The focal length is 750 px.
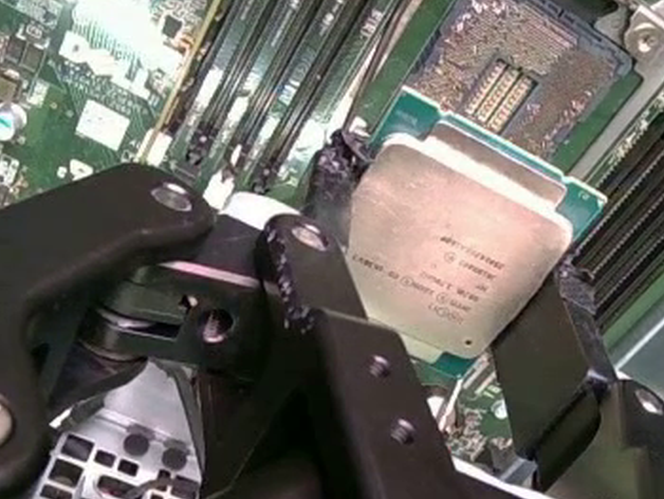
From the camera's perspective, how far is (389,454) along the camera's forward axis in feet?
0.24

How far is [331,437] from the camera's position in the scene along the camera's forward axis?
3.04 inches

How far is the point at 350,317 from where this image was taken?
0.09 meters

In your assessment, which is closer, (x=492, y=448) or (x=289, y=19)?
(x=289, y=19)

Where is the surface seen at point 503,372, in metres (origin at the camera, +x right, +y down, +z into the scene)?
(0.035, 0.025, 0.148)

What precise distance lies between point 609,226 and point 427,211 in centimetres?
11.6

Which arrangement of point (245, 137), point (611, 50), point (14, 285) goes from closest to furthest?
point (14, 285) < point (611, 50) < point (245, 137)

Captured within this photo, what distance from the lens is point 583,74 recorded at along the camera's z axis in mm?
209

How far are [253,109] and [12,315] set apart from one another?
153mm

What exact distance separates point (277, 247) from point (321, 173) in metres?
0.04

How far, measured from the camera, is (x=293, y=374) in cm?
9.1

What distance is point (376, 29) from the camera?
0.21m

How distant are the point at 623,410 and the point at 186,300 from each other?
0.07 meters

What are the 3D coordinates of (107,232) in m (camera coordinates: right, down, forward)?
(-0.027, -0.002, 0.094)

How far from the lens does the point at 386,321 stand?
0.504 ft

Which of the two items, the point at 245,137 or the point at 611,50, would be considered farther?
the point at 245,137

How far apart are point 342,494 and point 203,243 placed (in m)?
0.05

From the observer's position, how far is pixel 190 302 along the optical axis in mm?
107

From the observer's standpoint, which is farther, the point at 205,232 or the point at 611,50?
the point at 611,50

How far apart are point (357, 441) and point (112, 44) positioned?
174 mm

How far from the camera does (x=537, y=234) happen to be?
5.55 inches

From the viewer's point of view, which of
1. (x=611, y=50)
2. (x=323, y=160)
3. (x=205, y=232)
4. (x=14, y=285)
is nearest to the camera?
(x=14, y=285)

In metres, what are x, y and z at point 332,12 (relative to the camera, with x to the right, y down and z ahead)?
(0.001, -0.064, 0.206)
